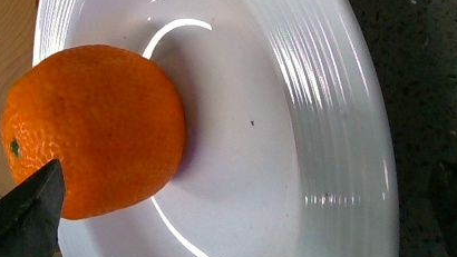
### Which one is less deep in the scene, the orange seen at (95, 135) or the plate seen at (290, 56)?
the plate

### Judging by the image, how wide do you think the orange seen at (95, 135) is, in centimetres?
approximately 7.2 centimetres

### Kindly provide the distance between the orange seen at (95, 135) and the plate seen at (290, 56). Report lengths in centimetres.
approximately 7.9 centimetres

